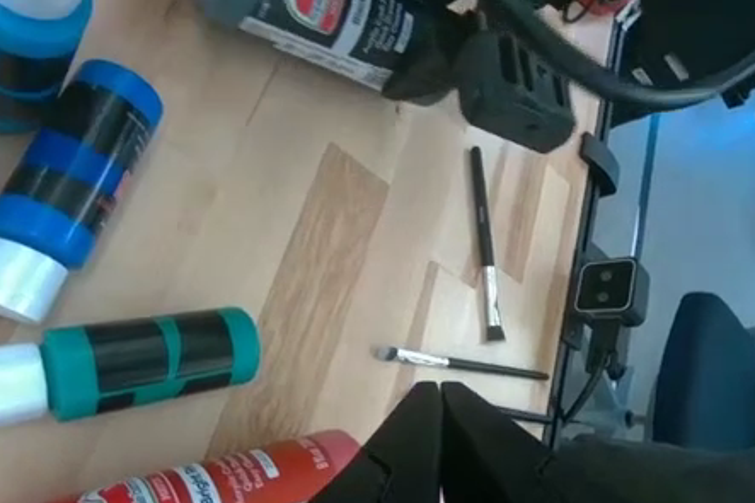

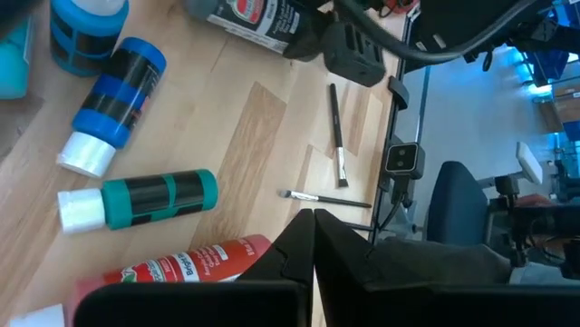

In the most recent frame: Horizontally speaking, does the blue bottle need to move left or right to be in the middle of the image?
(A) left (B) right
(B)
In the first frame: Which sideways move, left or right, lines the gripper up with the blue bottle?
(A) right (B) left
(B)
